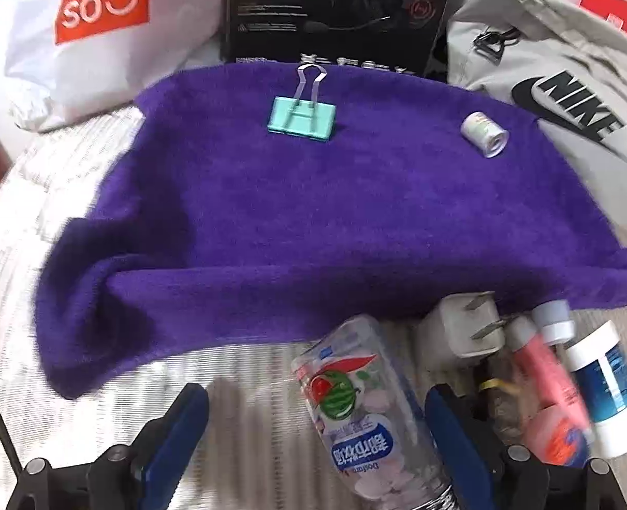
farther from camera: the spot at pixel x=428, y=296 than the spot at pixel x=356, y=469?
yes
What's the straight distance from the spot at pixel x=159, y=218 over to the spot at pixel x=428, y=296?
roughly 5 in
What's the camera depth reading for the spot at pixel x=249, y=193?
roughly 7 in
what is distance of the spot at pixel x=317, y=167 to the camera
roughly 8 in
What's the camera depth reading for the spot at pixel x=159, y=218?
roughly 6 in
Taking depth into account, what's the distance between the spot at pixel x=89, y=241 and the spot at pixel x=317, y=167?
roughly 5 in
Give the depth of the spot at pixel x=89, y=241 relative to the camera.
roughly 4 in
How far is the spot at pixel x=86, y=136 from me, looking through this camera?
roughly 9 in
